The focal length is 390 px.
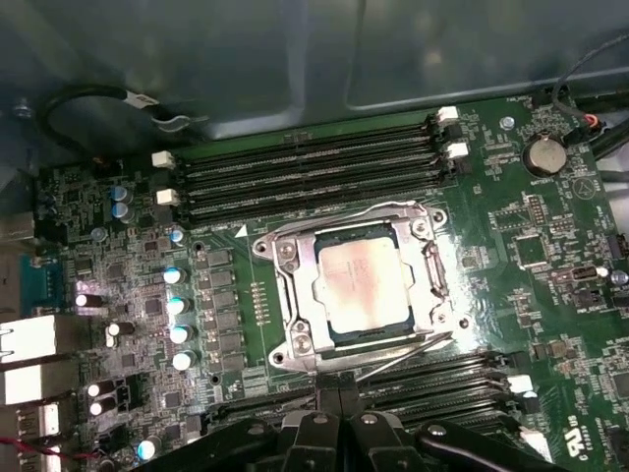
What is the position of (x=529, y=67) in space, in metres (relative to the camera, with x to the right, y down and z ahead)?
(0.112, -0.089, 0.200)

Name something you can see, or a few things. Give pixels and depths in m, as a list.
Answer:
- thin metal cpu cover [432, 266]: 0.196 m
- flat silvery-beige square cpu [361, 283]: 0.191 m

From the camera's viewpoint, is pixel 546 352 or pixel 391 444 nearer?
pixel 391 444

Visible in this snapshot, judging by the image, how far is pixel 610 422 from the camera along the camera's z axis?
18.9 cm

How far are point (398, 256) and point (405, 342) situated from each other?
0.043 metres

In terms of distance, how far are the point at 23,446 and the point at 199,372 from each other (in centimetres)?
7.3

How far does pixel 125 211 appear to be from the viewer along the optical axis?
0.640ft

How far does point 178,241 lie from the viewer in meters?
0.194

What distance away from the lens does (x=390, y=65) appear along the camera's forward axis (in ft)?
0.584

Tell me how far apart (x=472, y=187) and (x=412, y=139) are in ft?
0.137

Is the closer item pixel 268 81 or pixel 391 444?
pixel 391 444

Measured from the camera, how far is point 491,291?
7.87 inches

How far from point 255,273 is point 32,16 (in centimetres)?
13.1

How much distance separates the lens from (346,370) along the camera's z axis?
19.0 cm

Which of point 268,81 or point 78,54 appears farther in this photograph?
point 268,81

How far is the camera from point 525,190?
211mm

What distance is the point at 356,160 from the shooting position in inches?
8.20

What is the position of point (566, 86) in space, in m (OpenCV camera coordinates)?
(0.141, -0.085, 0.214)
